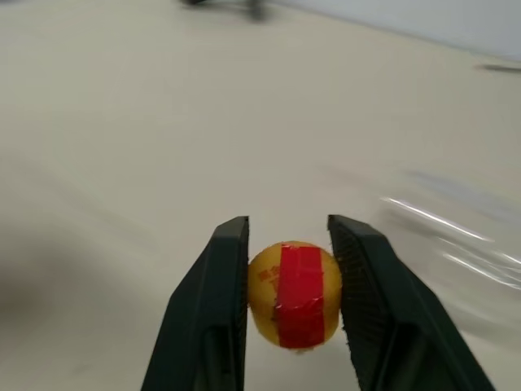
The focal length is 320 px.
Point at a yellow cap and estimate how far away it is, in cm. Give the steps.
Pixel: (293, 294)
Opposite edges: (294, 241), (294, 349)
Apparent size = 349 − 241 = 108 px
Real size ≈ 2.6 cm
Distance = focal length × real size ÷ apparent size = 320 × 2.6 ÷ 108 = 7.7 cm
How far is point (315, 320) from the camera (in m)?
0.074
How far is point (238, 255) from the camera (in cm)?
7.0
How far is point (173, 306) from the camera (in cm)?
6.3
